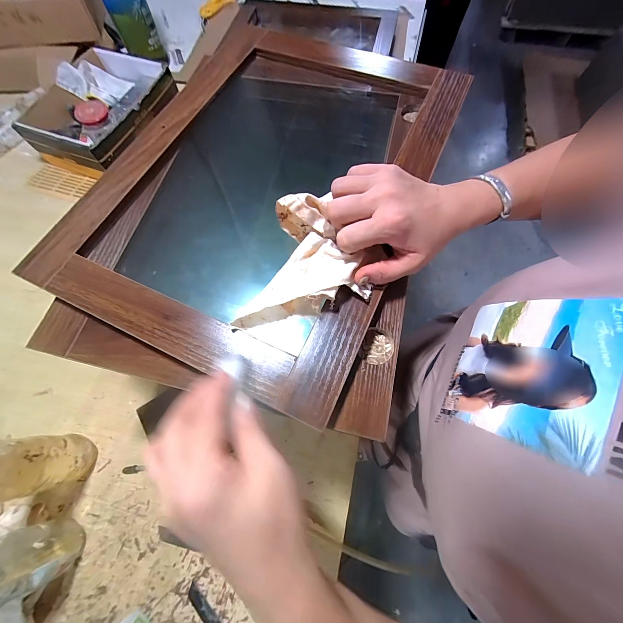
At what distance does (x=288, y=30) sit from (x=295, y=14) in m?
0.046

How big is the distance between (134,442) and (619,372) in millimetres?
583

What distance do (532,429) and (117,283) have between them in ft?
1.187

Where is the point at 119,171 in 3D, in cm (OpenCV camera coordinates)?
(-22.7, -16.6, 33.4)

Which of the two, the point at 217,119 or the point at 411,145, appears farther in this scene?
the point at 217,119

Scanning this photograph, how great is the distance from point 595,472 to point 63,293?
0.424 metres

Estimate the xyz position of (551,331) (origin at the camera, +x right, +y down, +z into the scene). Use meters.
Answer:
(0.171, 0.014, 0.201)

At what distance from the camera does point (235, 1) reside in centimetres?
110.1

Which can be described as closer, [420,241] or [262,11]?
[420,241]

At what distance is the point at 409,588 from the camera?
1.110 meters

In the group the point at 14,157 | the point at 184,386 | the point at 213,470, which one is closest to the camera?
the point at 213,470

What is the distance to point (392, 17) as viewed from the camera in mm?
935

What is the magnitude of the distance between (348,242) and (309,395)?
13.1 cm

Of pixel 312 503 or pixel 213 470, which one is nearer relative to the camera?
pixel 213 470

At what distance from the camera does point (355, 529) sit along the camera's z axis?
118.7cm

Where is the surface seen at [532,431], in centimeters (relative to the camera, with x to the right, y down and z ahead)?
(14.2, 7.7, 18.1)

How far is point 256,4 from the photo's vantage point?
95.5 centimetres

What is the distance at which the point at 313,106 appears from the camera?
16.55 inches

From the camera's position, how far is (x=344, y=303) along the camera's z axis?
0.258 meters

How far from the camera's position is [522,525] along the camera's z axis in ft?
0.546

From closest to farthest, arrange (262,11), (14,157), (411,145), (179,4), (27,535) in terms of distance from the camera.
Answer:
(411,145)
(27,535)
(14,157)
(262,11)
(179,4)

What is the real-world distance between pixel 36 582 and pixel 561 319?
0.623 metres

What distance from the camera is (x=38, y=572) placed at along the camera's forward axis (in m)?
0.351
